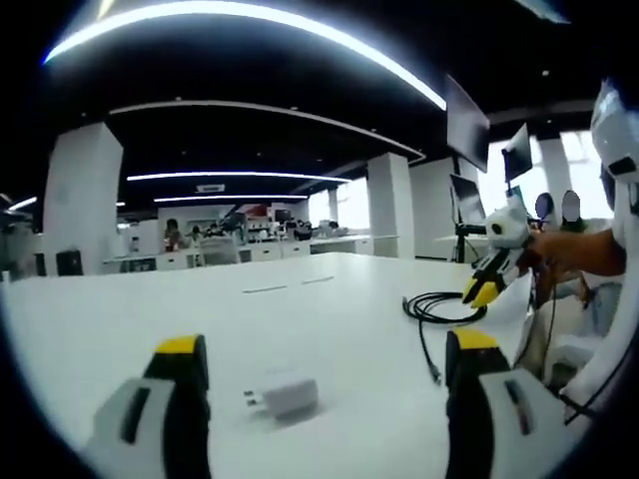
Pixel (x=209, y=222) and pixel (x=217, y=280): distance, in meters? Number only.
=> 6.066
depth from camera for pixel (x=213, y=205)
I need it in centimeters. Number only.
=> 589.8
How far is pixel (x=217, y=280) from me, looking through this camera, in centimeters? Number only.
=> 71.1
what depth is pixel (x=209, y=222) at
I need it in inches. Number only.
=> 230.2
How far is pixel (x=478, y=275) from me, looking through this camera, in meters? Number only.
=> 0.283
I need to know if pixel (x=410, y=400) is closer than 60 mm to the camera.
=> No.
